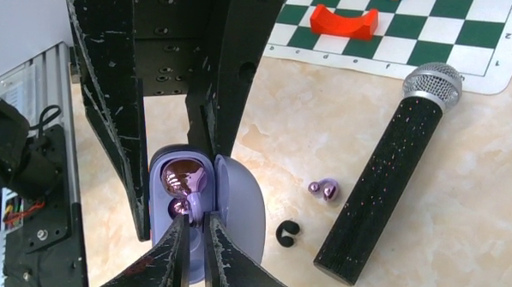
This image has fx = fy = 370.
1. Relative to the gripper, how far over to the left or right is the microphone at pixel <433, 83> (cm)?
21.3 to the right
2. Relative to the gripper, how far over to the left or right is the black earbud (cm)?
8.5 to the right
3. How much does the wrist need to advance for the fingertips to be even with the microphone at pixel <433, 83> (cm)?
20.0
